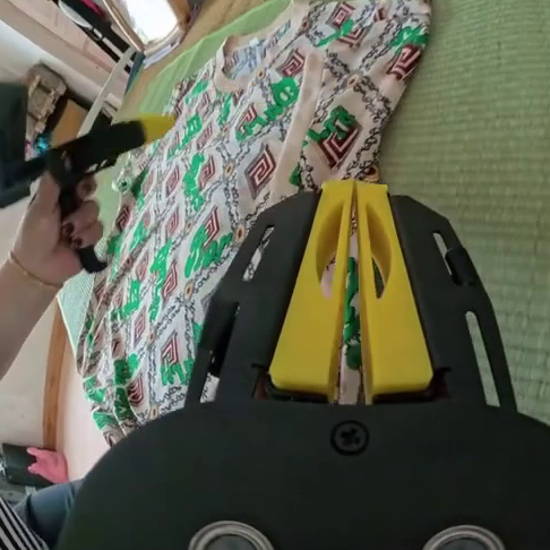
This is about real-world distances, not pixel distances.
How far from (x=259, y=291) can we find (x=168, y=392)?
257mm

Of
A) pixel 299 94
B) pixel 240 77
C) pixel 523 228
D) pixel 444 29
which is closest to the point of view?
pixel 523 228

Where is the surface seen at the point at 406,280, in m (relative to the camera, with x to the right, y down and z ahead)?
(0.033, 0.002, 0.077)

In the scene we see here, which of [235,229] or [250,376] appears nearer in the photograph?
[250,376]

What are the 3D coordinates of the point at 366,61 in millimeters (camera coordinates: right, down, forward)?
(69, -171, 209)

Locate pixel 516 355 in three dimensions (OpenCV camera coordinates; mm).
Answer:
(102, 43, 114)

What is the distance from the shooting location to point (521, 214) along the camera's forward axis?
0.119 meters

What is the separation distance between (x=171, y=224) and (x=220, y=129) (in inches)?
5.09

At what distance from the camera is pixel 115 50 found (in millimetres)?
986

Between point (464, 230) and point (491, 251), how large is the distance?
0.019 meters

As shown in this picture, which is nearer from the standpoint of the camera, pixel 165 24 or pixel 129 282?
pixel 129 282

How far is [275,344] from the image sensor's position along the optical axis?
74 mm

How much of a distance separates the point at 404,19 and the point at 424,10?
0.020 meters

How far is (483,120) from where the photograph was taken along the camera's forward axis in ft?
0.448

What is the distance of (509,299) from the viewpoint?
120 mm

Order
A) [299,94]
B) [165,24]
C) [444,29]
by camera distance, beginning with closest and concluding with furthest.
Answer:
[444,29]
[299,94]
[165,24]

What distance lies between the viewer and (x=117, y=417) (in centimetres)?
32.1

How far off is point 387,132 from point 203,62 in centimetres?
47.0

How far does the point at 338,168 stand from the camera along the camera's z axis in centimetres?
20.2

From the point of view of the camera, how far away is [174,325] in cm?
31.3

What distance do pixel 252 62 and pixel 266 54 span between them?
0.034 m

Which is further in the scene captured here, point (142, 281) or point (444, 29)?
point (142, 281)

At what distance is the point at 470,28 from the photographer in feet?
0.478
